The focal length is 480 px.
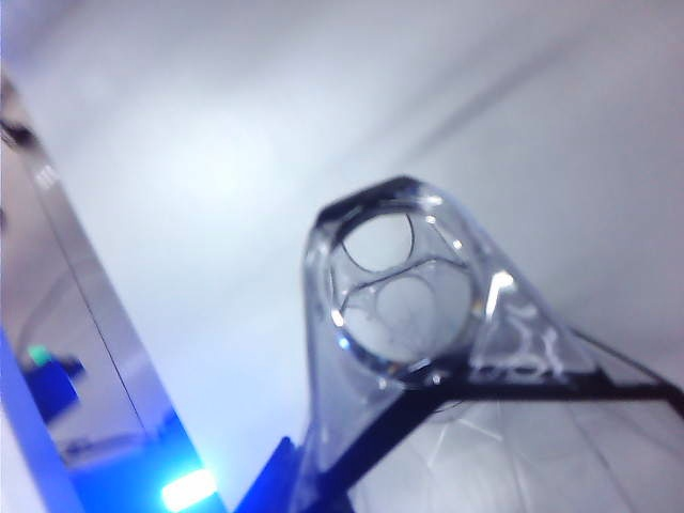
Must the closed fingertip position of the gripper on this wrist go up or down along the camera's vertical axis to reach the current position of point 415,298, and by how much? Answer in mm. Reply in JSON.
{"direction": "up", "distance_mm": 20}

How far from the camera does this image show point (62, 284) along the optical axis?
1210 millimetres

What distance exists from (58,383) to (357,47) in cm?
36.7

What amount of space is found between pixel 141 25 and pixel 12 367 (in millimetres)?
232

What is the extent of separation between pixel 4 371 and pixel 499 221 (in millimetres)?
319

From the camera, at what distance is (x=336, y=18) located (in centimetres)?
22.0

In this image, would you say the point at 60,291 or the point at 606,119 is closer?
the point at 606,119

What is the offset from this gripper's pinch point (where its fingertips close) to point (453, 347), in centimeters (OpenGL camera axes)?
(4.8, 0.3, -8.3)

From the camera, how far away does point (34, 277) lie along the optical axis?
125.1cm

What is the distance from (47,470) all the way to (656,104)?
1.174 ft

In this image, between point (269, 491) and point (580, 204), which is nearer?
point (269, 491)

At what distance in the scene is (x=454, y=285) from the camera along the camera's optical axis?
18.2 centimetres

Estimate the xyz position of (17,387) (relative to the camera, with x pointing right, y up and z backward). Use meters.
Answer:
(-0.211, -0.085, -0.311)

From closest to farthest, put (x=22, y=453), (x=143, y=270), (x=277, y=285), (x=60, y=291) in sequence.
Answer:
(x=277, y=285)
(x=143, y=270)
(x=22, y=453)
(x=60, y=291)

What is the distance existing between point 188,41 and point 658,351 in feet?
0.822

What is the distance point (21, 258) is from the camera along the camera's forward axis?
4.179 feet

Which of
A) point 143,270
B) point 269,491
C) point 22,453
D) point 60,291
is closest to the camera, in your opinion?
point 269,491

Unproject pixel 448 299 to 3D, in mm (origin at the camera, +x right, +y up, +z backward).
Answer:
(38, -17, -183)

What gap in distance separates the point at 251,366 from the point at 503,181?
139 mm

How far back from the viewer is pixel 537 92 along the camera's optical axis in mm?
186

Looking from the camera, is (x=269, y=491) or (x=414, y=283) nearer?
(x=269, y=491)

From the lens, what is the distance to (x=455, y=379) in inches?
6.97

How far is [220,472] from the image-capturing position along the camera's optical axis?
0.232m

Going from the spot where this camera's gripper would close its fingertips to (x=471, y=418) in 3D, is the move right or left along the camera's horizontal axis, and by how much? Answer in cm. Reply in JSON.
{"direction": "right", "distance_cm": 5.5}

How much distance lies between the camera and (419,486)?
19.2cm

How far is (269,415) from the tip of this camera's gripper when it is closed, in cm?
13.5

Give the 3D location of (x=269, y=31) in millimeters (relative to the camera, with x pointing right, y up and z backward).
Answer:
(-37, 106, -232)
